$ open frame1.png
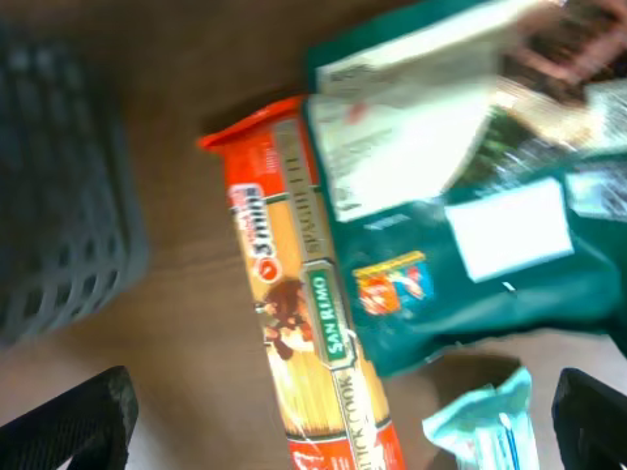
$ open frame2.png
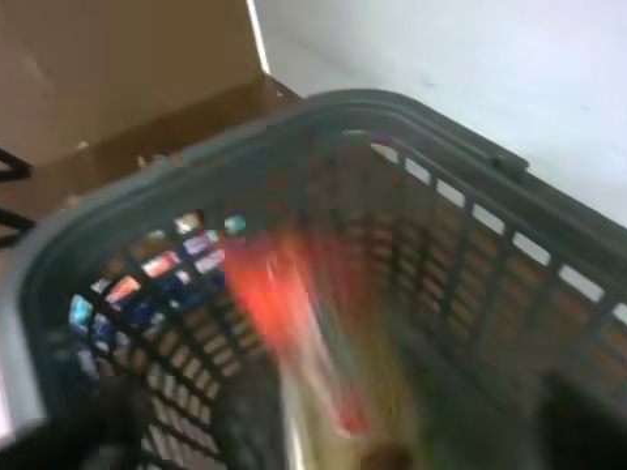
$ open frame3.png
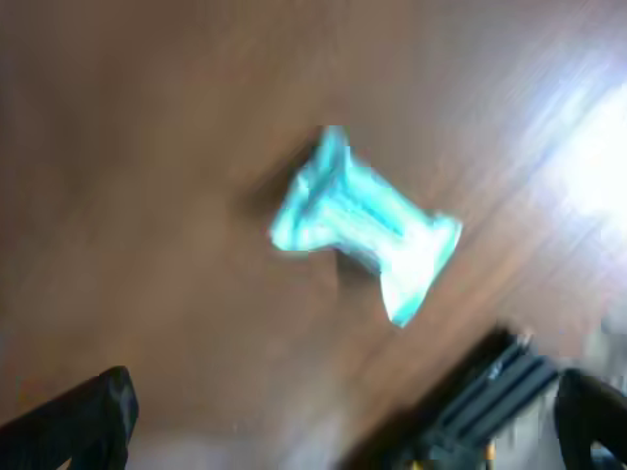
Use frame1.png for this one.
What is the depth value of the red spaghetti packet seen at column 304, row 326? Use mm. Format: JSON {"answer_mm": 310}
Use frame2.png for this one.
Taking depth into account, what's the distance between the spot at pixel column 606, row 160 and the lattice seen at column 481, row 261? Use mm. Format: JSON {"answer_mm": 195}
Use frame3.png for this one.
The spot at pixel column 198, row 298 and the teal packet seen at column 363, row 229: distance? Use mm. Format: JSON {"answer_mm": 155}
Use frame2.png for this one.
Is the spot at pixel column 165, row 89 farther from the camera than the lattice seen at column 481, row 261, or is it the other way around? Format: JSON {"answer": "spot at pixel column 165, row 89"}
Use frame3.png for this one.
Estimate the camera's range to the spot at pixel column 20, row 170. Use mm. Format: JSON {"answer_mm": 321}
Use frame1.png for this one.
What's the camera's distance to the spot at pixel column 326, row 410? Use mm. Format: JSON {"answer_mm": 311}
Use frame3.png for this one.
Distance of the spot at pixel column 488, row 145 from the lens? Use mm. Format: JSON {"answer_mm": 296}
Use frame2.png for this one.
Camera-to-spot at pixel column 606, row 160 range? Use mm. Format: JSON {"answer_mm": 387}
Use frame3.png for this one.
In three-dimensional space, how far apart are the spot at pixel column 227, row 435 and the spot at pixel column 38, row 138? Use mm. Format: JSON {"answer_mm": 288}
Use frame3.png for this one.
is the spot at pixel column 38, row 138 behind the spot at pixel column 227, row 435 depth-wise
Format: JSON {"answer": false}
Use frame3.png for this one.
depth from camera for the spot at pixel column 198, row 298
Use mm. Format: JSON {"answer_mm": 348}
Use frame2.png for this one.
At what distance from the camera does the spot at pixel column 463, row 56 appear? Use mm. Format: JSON {"answer_mm": 486}
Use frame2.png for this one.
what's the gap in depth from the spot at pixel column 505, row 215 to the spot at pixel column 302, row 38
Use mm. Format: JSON {"answer_mm": 521}
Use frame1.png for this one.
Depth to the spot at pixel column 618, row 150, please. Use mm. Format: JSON {"answer_mm": 197}
